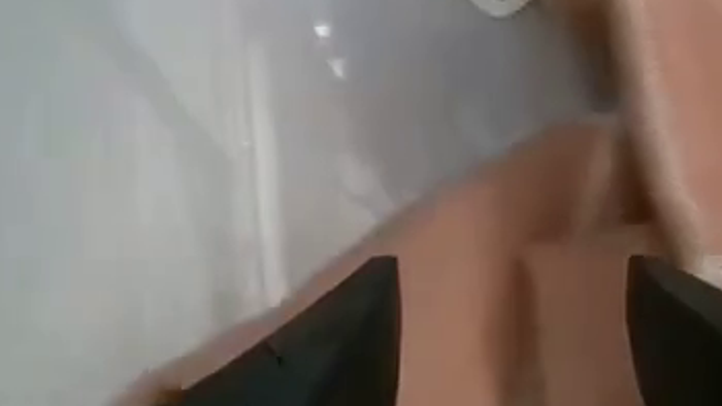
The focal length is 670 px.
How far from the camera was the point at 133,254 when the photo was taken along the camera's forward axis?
204 mm

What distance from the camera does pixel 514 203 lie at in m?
0.180

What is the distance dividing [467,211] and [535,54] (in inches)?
2.55

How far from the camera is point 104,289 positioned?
0.661ft

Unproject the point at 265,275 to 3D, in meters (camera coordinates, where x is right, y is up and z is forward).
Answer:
(-0.026, -0.020, 0.198)

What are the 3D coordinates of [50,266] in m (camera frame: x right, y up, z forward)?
(-0.087, -0.018, 0.205)

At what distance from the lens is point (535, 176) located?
0.182 meters

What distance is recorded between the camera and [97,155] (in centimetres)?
21.4

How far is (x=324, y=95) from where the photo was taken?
0.213 meters

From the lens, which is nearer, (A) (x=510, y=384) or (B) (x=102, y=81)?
(A) (x=510, y=384)

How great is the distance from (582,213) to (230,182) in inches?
4.08

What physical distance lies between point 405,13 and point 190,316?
11.5cm

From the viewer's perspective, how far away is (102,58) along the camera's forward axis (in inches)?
8.81

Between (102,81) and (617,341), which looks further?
(102,81)

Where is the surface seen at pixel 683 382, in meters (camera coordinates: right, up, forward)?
(0.040, -0.023, 0.080)

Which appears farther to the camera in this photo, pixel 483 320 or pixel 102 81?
pixel 102 81

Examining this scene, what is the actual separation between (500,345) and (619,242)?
1.59 inches

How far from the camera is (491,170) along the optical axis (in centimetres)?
18.8

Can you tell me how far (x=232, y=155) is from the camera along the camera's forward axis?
210 millimetres

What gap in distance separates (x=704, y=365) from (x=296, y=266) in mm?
136

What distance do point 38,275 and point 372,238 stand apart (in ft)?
0.311
